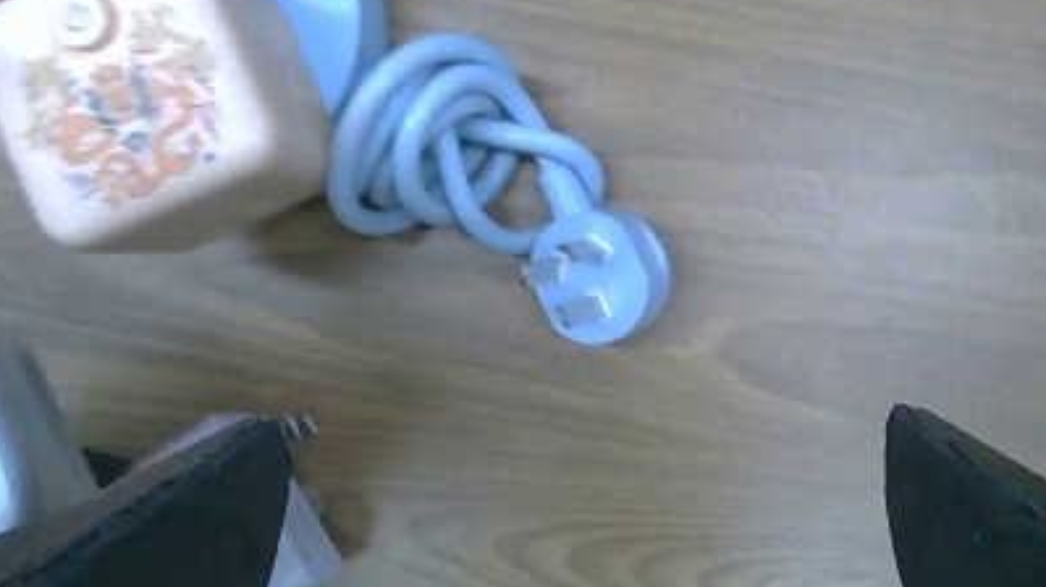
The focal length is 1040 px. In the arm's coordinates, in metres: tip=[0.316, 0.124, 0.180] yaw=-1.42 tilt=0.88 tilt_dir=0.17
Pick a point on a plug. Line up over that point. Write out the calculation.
Plug: pixel (599, 271)
Going straight down, the gripper lands at: (615, 369)
Error right in the picture ~ -0.004 m
Error up in the picture ~ 0.028 m
Picture right, in the arm's axes = (cos(yaw), sin(yaw)) = (cos(-1.42), sin(-1.42)) = (0.150, -0.989)
Picture up, in the arm's axes = (-sin(yaw), cos(yaw)) = (0.989, 0.150)
Move = error right * picture right + error up * picture up = -0.004 * (0.150, -0.989) + 0.028 * (0.989, 0.150) = (0.027, 0.008) m
Goal = tip + move = (0.316, 0.124) + (0.027, 0.008) = (0.343, 0.132) m
Distance to move = sqrt(0.027**2 + 0.008**2) = 0.028 m
Lined up before the move (within 0.02 m)? 0.028 >= 0.02, so no
